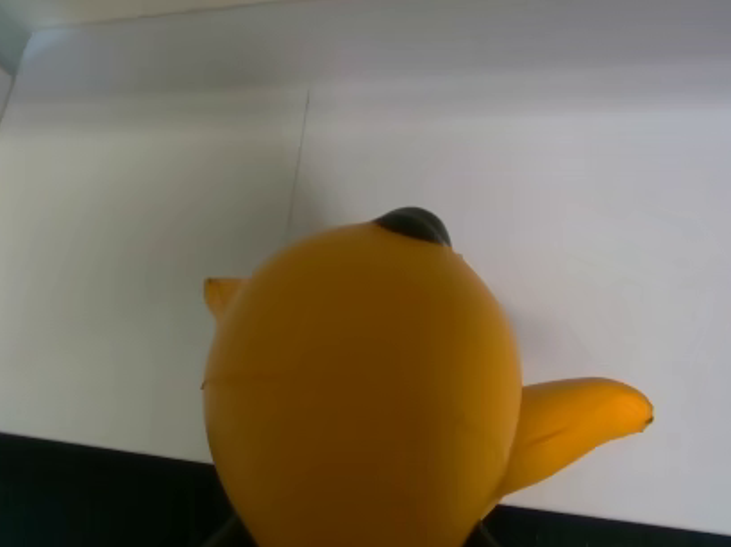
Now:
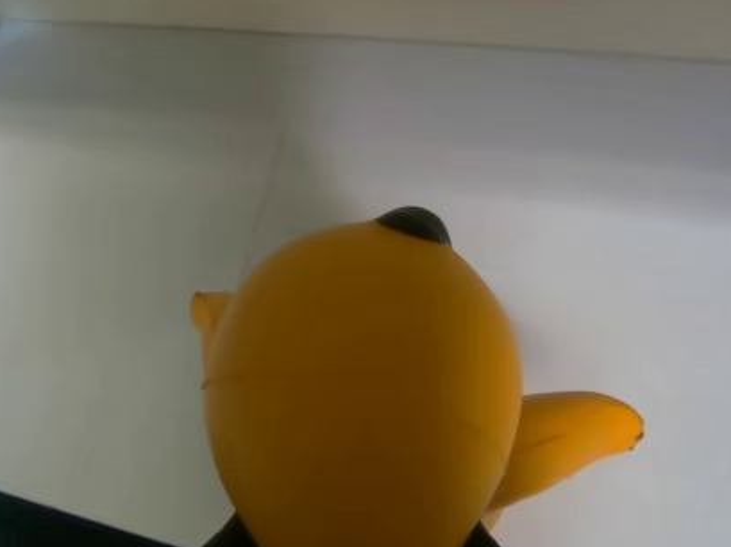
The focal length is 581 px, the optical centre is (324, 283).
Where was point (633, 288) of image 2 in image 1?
[651, 182]
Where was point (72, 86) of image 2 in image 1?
[102, 80]
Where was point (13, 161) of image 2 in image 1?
[58, 155]
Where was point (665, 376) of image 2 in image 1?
[692, 256]
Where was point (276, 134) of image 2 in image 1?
[297, 94]
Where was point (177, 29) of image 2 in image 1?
[193, 14]
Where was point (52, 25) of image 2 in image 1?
[77, 29]
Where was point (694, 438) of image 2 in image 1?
[726, 308]
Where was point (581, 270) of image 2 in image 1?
[600, 173]
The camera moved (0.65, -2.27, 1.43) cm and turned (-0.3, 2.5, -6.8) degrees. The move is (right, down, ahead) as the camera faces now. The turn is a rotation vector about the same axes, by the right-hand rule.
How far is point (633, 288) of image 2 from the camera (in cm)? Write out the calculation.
Same point in image 1: (651, 182)
Lens distortion: small
Without the rotation = (651, 182) rotated by (0.3, -2.5, 6.8) degrees = (628, 218)
Shift in y = 218 - 288 = -70 px
Pixels from centre = 218 - 283 = -65 px
Depth = (focal length · move down - pixels from centre · move ahead) / shift = (581 · (-2.27) - (-65) · 1.43) / (-70) = (-1318.87 - (-92.95)) / (-70) = -1225.92 / (-70) = 17.5 cm
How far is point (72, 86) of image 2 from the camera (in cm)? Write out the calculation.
Same point in image 1: (102, 80)
Lens distortion: small
Without the rotation = (102, 80) rotated by (0.3, -2.5, 6.8) degrees = (99, 46)
Shift in y = 46 - 86 = -40 px
Pixels from centre = 46 - 283 = -237 px
Depth = (focal length · move down - pixels from centre · move ahead) / shift = (581 · (-2.27) - (-237) · 1.43) / (-40) = (-1318.87 - (-338.91)) / (-40) = -979.96 / (-40) = 24.5 cm
